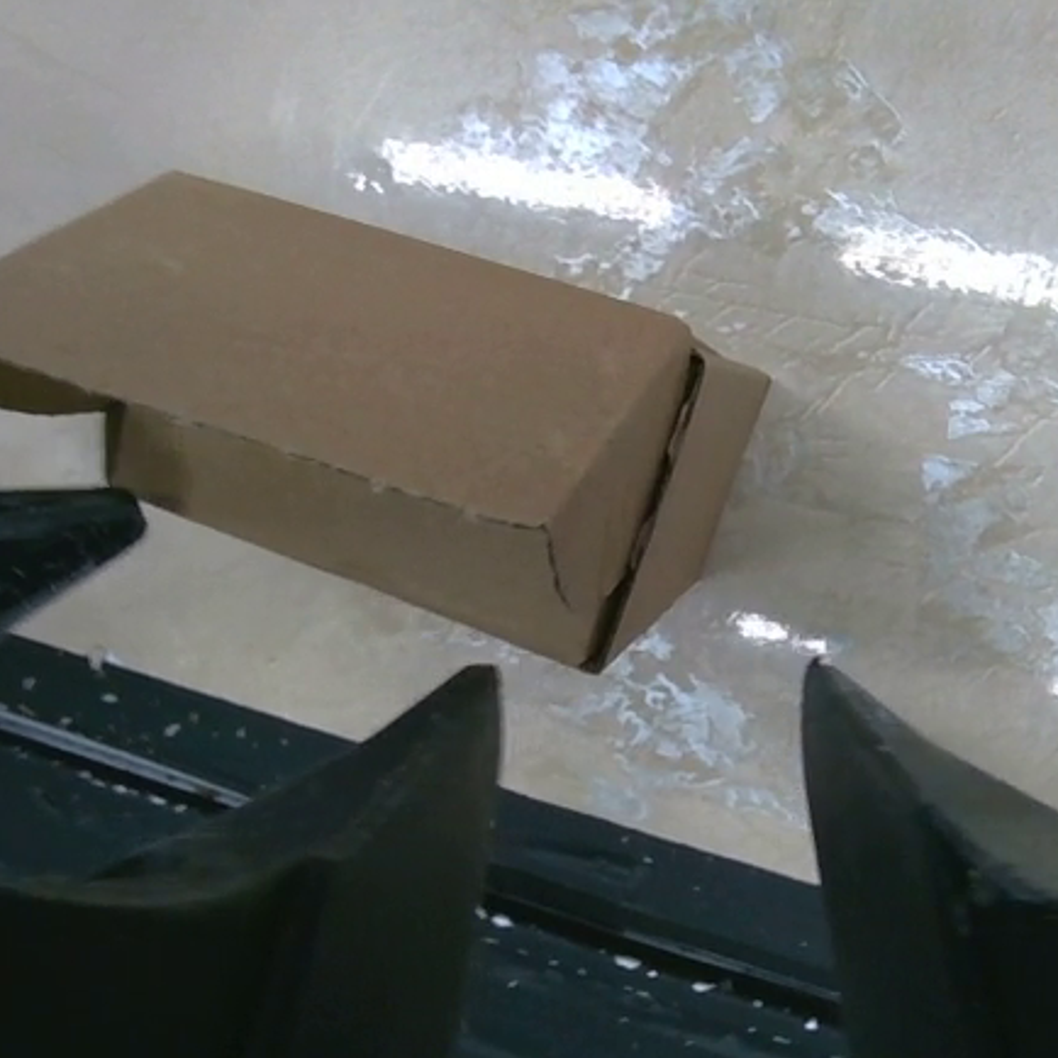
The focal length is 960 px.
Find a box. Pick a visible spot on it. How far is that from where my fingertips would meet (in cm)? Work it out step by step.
Where the fingertips would meet: at (646, 686), depth ≈ 14.9 cm
Box: at (493, 444), depth ≈ 13.1 cm
Forward = object depth − fingertip depth = 13.1 − 14.9 = -1.8 cm
Right of the fingertips ≈ -2.1 cm
Down from the fingertips ≈ -3.5 cm
Straight-line distance = √(forward² + right² + down²) = √((-1.8)² + (-2.1)² + (-3.5)²) = 4.5 cm
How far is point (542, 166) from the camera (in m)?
0.26
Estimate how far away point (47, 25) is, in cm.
29.1
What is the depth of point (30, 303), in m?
0.15
